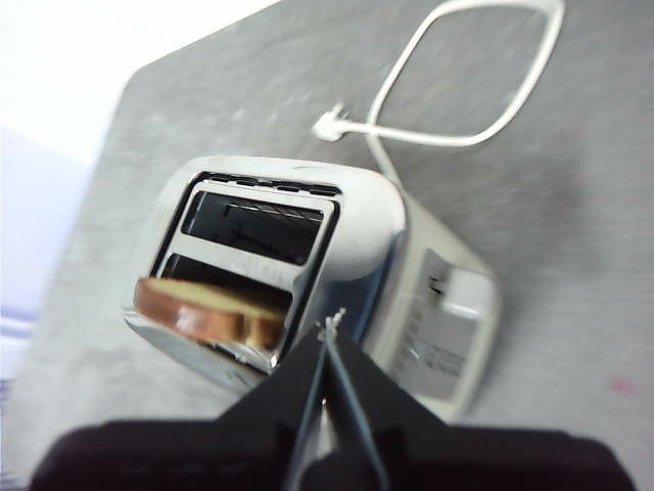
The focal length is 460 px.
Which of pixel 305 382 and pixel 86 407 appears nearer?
pixel 305 382

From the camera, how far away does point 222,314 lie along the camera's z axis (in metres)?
0.250

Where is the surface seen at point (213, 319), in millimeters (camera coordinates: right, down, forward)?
(-66, 41, 251)

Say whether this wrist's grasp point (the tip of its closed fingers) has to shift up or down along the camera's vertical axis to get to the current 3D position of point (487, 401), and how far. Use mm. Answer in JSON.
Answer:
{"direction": "down", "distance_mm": 96}

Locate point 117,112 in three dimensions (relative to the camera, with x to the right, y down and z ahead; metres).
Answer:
(-0.448, -0.272, 0.952)

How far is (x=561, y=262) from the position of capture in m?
0.362

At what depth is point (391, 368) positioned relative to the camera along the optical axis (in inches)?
9.75

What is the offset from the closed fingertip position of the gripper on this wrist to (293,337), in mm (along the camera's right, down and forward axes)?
(-23, 26, 124)

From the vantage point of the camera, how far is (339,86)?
1.898 feet

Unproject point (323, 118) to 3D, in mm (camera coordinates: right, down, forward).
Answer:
(-14, -153, 558)

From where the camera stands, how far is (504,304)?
1.231ft

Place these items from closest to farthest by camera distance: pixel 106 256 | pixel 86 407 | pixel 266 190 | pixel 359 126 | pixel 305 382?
pixel 305 382
pixel 266 190
pixel 359 126
pixel 86 407
pixel 106 256

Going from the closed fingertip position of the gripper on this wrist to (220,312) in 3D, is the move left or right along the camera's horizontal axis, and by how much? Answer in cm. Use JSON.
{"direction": "left", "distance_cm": 6.3}

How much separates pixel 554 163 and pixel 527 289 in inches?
4.40

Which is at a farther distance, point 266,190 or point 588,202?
point 588,202

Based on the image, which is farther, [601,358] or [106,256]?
[106,256]

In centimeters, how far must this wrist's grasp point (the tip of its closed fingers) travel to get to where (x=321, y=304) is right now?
12.1

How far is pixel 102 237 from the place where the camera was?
804 millimetres

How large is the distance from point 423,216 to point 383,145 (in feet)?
0.866

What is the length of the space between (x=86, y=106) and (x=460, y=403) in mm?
980

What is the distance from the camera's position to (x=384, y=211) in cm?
25.1

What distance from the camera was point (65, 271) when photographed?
0.841 m

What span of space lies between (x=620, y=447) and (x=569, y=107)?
269 mm

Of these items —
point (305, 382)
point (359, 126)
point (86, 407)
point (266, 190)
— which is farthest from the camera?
point (86, 407)

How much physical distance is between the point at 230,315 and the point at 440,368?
136 millimetres

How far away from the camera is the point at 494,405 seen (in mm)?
355

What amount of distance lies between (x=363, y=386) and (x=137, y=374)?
60.8 cm
